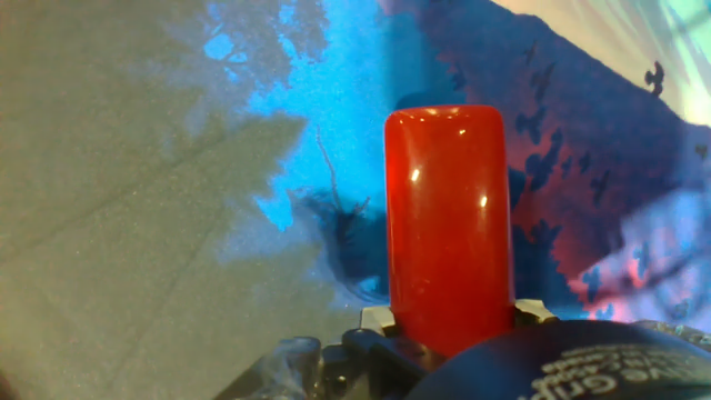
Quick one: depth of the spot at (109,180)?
0.27 metres
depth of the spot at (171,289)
0.27 metres
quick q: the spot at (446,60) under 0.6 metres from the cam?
Yes
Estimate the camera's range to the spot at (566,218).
0.26 metres
